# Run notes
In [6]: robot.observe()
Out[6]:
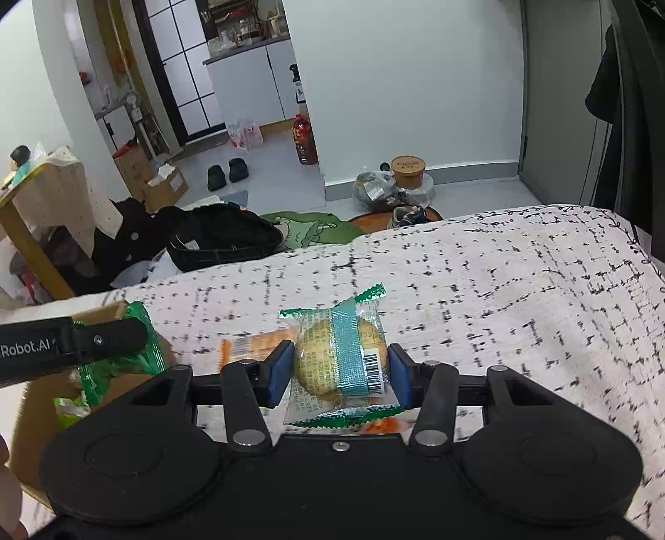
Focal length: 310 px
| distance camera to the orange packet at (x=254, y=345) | 10.4 in |
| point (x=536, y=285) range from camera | 9.3 in |
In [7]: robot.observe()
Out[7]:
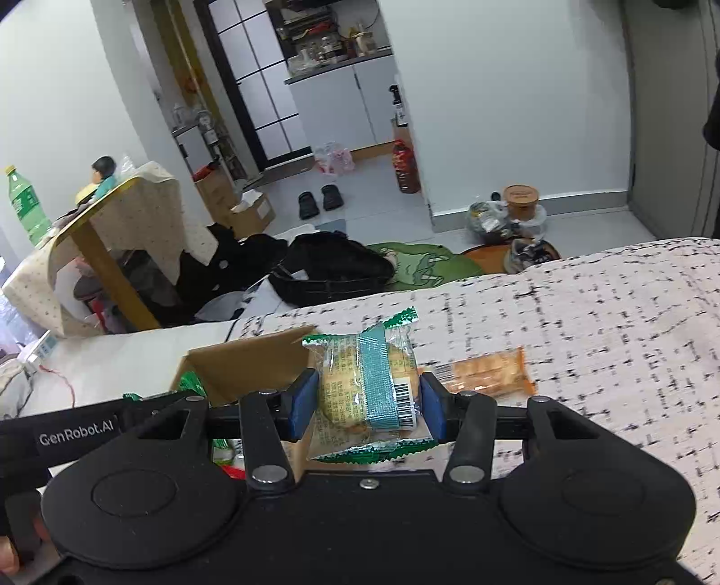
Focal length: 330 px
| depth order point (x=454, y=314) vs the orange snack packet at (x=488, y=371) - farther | point (x=454, y=314) |
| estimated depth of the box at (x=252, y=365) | 11.7 in |
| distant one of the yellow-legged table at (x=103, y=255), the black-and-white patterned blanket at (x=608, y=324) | the yellow-legged table |
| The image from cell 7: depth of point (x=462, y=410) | 3.6 in |
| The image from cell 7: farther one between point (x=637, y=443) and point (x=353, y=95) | point (x=353, y=95) |
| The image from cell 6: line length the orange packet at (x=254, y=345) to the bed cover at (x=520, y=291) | 9.6 in |
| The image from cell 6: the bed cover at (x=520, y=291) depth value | 9.7 in |
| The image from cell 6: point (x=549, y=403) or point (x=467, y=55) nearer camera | point (x=549, y=403) |
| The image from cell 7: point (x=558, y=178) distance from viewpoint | 45.0 in |
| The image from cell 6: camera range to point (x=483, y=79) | 37.8 in |
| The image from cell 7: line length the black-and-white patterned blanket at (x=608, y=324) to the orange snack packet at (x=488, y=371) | 5.6 in |
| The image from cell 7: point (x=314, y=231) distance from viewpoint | 63.2 in |
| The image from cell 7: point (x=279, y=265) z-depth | 40.7 in |
